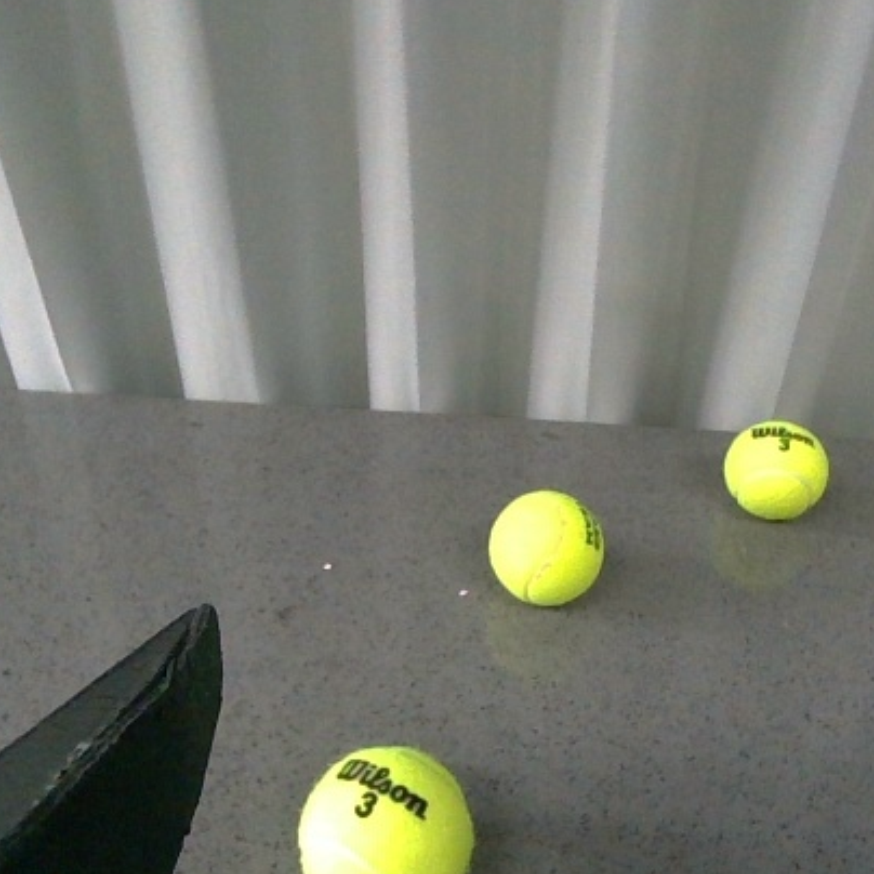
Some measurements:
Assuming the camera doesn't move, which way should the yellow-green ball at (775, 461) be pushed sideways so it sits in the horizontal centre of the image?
left

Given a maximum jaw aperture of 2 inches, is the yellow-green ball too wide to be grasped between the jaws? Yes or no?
yes

